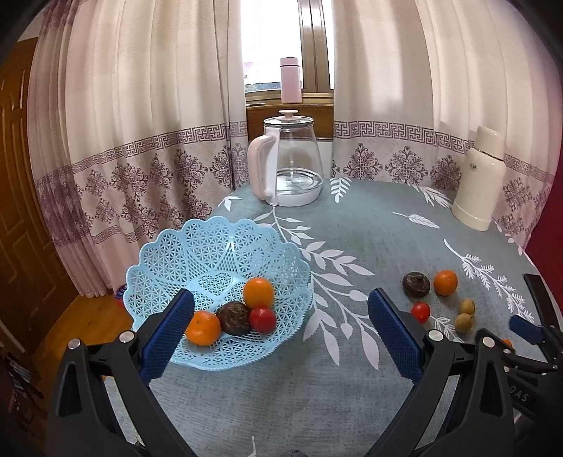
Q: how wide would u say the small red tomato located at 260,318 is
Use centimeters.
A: About 2.9 cm.
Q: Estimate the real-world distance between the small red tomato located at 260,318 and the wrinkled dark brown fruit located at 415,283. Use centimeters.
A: About 20.7 cm.
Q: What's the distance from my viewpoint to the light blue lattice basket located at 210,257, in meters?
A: About 0.305 m.
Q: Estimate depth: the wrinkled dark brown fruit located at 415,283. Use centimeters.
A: About 24.5 cm.
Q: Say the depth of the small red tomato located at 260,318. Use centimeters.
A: About 21.2 cm.
